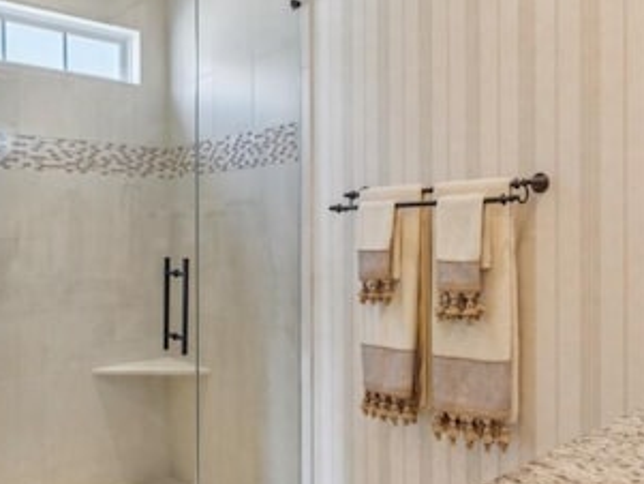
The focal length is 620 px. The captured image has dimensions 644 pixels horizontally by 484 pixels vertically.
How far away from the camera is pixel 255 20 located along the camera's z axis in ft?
8.29

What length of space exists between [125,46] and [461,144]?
62.7 inches

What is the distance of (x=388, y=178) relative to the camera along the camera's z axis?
2.05 meters

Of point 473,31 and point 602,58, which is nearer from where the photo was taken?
point 602,58

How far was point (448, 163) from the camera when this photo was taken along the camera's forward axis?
187 cm

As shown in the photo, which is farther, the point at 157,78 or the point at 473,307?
the point at 157,78

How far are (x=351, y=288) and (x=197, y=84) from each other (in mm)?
1116

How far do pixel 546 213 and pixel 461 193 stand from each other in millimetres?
248

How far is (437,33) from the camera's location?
6.21ft

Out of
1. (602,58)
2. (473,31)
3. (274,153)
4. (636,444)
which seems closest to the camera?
(636,444)

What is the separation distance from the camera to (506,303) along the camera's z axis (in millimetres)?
1669

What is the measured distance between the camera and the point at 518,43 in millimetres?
1679

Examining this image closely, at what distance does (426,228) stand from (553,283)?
43 cm

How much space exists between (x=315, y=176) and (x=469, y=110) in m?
0.74

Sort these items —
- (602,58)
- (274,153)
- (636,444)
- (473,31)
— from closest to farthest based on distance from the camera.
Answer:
(636,444), (602,58), (473,31), (274,153)

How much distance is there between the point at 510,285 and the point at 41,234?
5.79 ft

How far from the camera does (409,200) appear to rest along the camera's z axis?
193cm

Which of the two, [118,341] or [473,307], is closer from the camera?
[473,307]

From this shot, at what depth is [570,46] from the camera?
5.15 feet

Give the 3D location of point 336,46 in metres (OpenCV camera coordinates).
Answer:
(0.06, -0.71, 2.26)

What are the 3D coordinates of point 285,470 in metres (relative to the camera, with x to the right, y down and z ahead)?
(-0.13, 0.89, 2.47)

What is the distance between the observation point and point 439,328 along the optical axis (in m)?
1.82

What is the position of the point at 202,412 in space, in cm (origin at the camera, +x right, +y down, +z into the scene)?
(-49, 70, 262)
